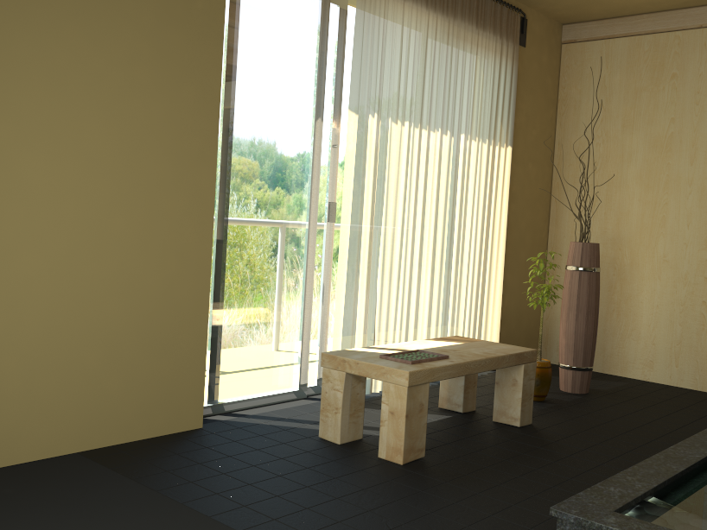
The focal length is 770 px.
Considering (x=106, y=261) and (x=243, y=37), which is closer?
(x=106, y=261)

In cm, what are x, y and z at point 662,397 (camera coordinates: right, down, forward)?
(201, 86, 498)

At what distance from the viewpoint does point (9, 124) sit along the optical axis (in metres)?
2.85

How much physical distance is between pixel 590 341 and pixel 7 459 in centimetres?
346

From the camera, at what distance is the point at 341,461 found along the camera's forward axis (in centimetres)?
326

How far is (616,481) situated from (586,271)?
6.98ft

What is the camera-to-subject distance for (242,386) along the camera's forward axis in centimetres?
403

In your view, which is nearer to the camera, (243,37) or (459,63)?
(243,37)

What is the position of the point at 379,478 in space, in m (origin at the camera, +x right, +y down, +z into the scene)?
(0.11, 0.85, 3.07)

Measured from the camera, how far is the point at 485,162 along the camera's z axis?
17.2 feet

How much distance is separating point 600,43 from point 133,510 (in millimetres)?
4785

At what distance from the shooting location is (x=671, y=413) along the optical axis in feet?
14.9

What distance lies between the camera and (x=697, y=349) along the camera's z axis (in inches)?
208

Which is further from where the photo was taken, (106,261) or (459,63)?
(459,63)

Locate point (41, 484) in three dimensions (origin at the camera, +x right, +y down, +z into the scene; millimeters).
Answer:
(-1125, 794, 2790)

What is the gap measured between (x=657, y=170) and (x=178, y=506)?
4225 mm

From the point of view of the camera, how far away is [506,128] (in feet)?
17.7

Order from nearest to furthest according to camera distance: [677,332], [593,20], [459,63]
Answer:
[459,63] → [677,332] → [593,20]

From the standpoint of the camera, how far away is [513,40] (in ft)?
17.6

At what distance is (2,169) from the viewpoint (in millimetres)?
2841

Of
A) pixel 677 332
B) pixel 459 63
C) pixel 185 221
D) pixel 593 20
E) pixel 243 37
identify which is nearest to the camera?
pixel 185 221

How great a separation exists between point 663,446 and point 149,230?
2675 millimetres

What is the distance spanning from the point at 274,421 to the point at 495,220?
2.34 metres
